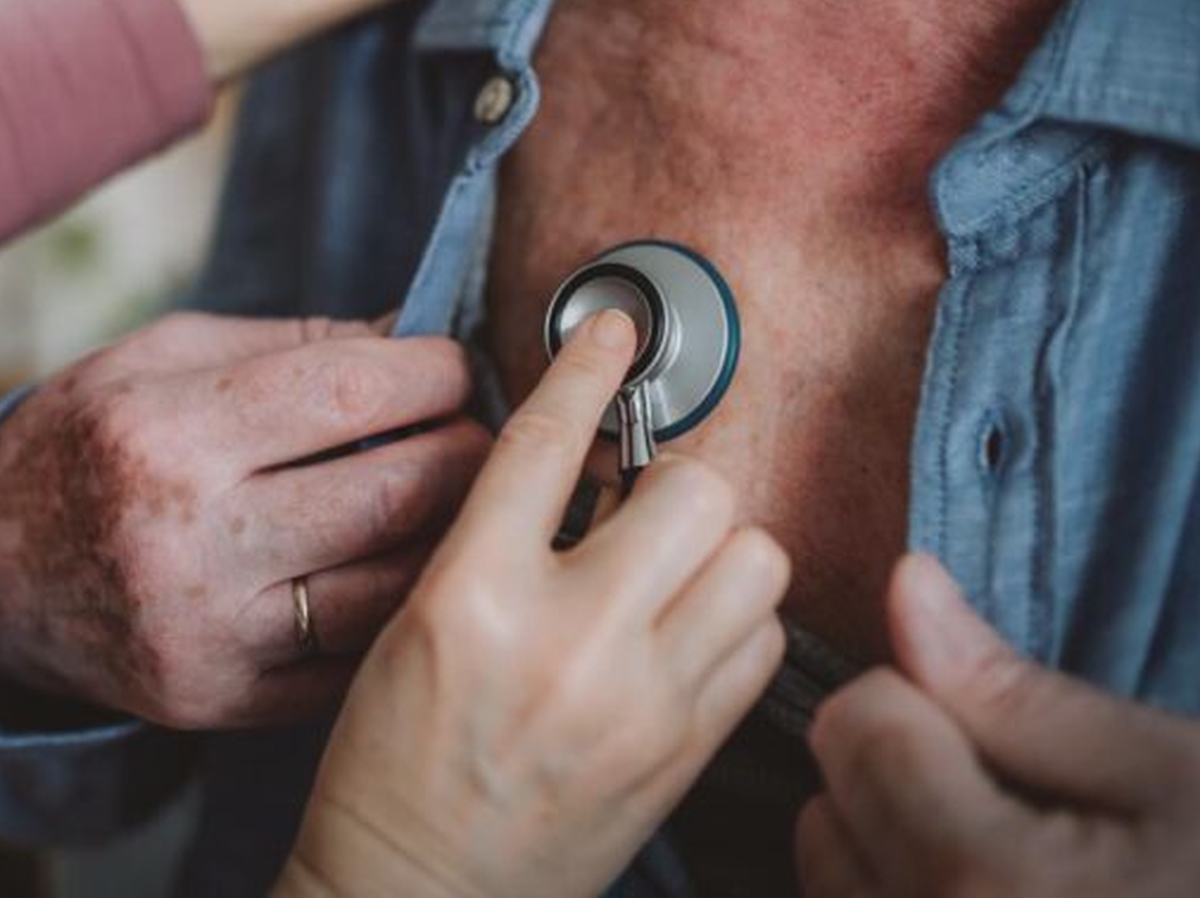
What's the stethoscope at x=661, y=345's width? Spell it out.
five centimetres
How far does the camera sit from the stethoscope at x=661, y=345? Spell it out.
thirty-nine centimetres
